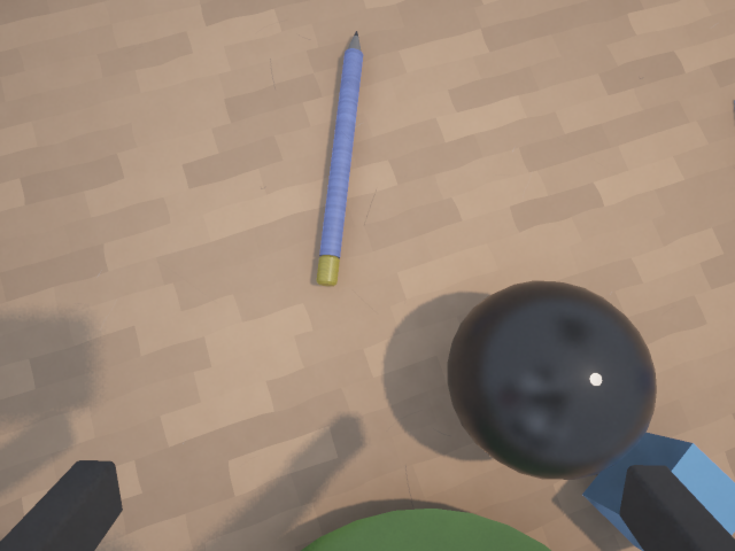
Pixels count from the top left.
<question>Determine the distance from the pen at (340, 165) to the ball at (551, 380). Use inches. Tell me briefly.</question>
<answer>I get 4.7 inches.</answer>
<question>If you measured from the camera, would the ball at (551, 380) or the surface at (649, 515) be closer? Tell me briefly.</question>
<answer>Closer: the surface at (649, 515)</answer>
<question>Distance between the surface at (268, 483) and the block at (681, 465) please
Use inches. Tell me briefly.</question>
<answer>Looks like 5.9 inches.</answer>
